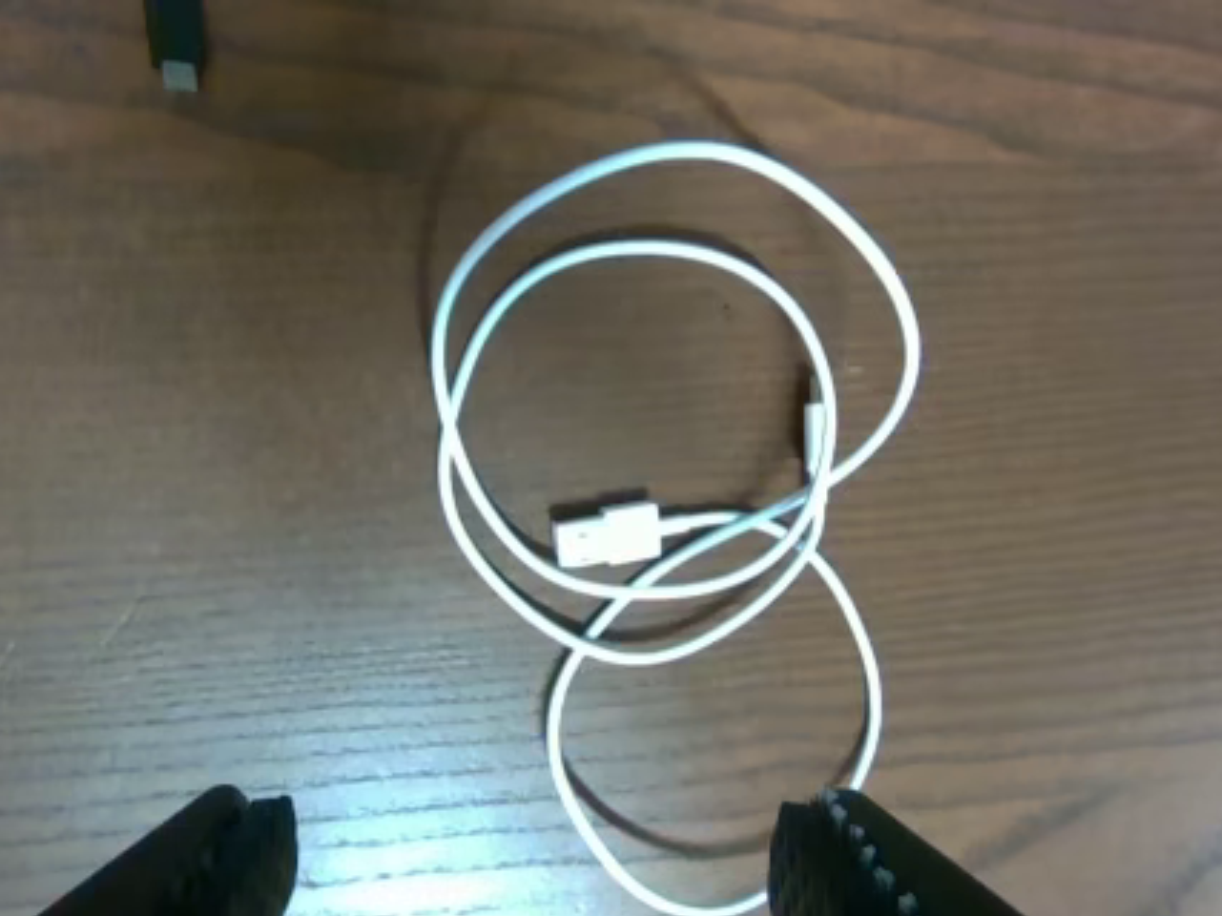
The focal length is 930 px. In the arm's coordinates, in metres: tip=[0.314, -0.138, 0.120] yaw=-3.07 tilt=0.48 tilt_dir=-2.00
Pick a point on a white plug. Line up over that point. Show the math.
White plug: at (616, 539)
Going straight down, the gripper lands at: (402, 635)
Error right in the picture ~ 0.051 m
Error up in the picture ~ 0.022 m
Picture right, in the arm's axes = (cos(yaw), sin(yaw)) = (cos(-3.07), sin(-3.07)) = (-0.997, -0.072)
Picture up, in the arm's axes = (-sin(yaw), cos(yaw)) = (0.072, -0.997)
Move = error right * picture right + error up * picture up = 0.051 * (-0.997, -0.072) + 0.022 * (0.072, -0.997) = (-0.049, -0.026) m
New position = tip + move = (0.314, -0.138) + (-0.049, -0.026) = (0.265, -0.164) m
Length of the move = sqrt((-0.049)**2 + (-0.026)**2) = 0.055 m
Lined up to begin with (within 0.02 m)? 0.055 >= 0.02, so no
